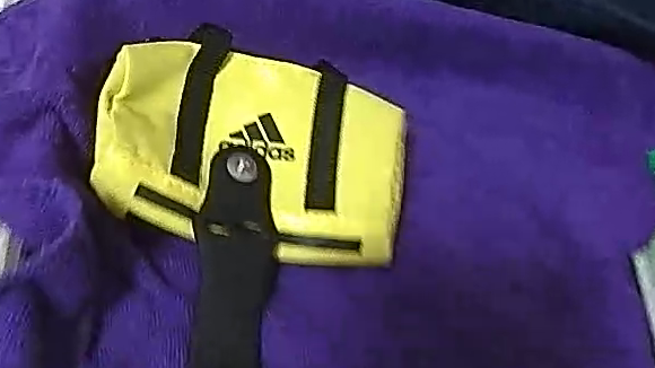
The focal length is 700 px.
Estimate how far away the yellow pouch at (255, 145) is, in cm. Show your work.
Actual size ~ 10.5 cm
Endpoints: (98, 107), (402, 181)
Size in the image = sqrt((402 - 98)**2 + (181 - 107)**2) = 313 px
Depth = focal length * actual size / size in the image = 700 * 10.5 / 313 = 23.5 cm
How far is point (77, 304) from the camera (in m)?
0.19
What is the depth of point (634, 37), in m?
0.28
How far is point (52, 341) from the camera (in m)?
0.18
